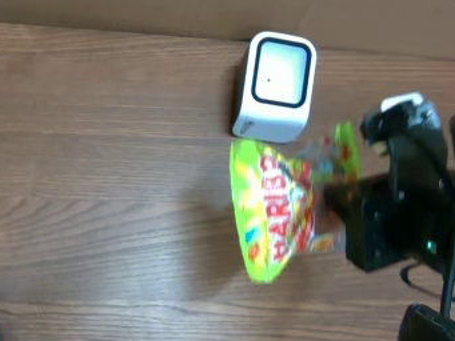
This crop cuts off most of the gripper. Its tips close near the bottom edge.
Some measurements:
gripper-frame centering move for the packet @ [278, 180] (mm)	right by 108 / down by 120
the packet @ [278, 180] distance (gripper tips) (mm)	348
